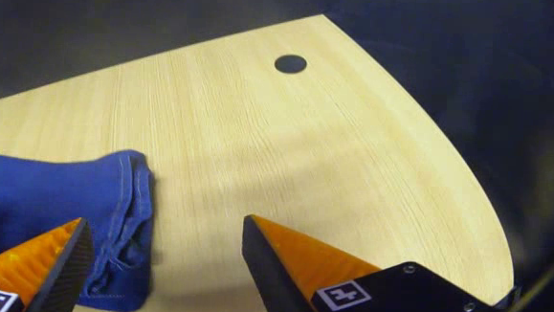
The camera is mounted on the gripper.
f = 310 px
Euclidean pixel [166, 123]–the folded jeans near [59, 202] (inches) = 6.6
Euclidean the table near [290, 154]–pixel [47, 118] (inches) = 14.3
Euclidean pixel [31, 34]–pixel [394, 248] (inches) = 22.5
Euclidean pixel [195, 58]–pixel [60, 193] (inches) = 11.8
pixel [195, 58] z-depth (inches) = 17.3
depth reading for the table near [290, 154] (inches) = 12.9
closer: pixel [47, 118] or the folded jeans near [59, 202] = folded jeans near [59, 202]
